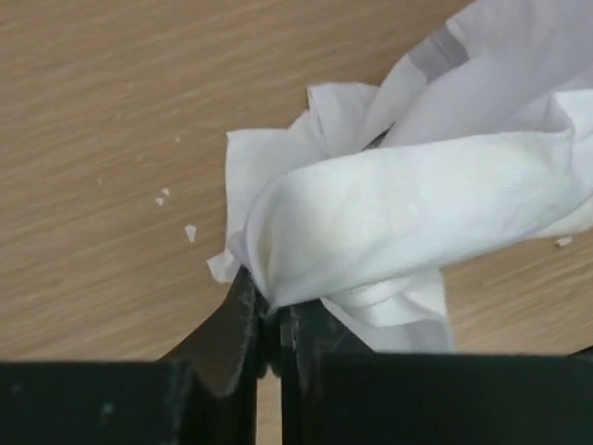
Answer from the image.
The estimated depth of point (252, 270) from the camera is 0.131 m.
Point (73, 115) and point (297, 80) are 0.216 m apart.
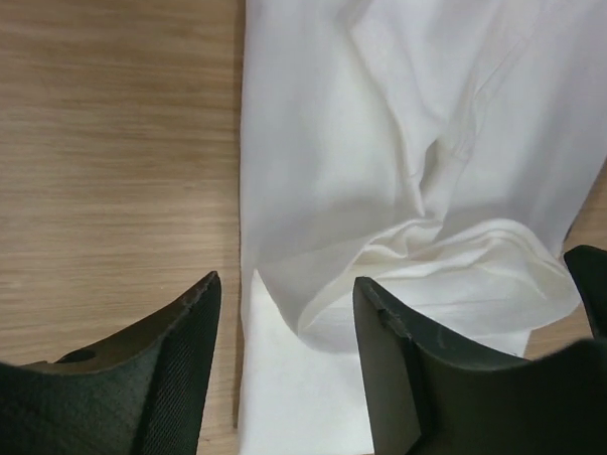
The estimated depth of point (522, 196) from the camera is 0.251 m.
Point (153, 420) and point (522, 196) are 0.250 m apart.
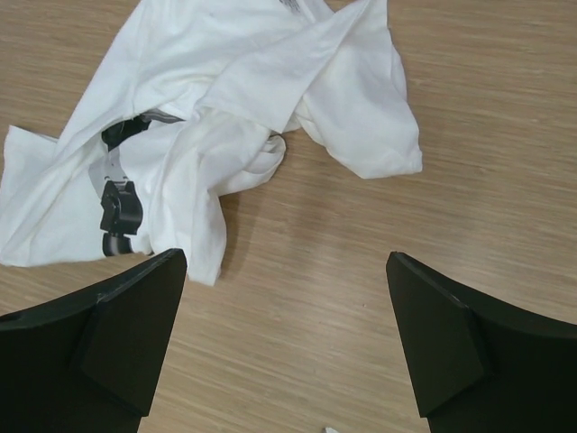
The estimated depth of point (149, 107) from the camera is 0.358 m.
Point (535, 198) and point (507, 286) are 0.079 m apart.
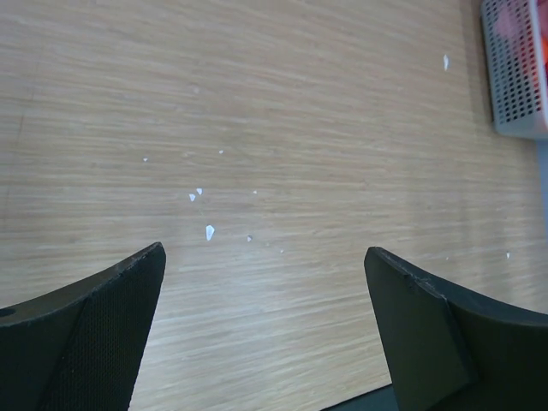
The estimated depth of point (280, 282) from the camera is 0.394 m.
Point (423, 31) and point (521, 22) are 0.175 m apart.
